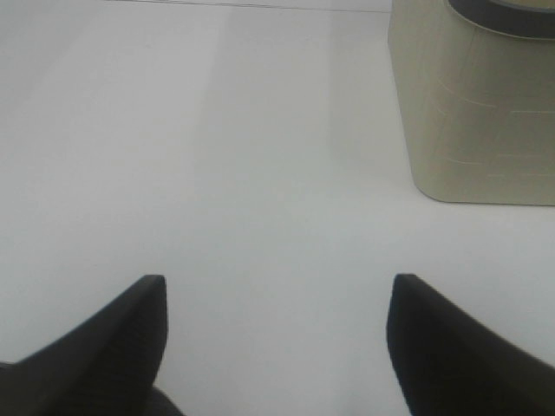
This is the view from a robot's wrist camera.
[INFO] the beige box located at x=476, y=113 left/right of gripper: right
[INFO] the beige box located at x=476, y=113 depth along approach from fingertips: 23.1 cm
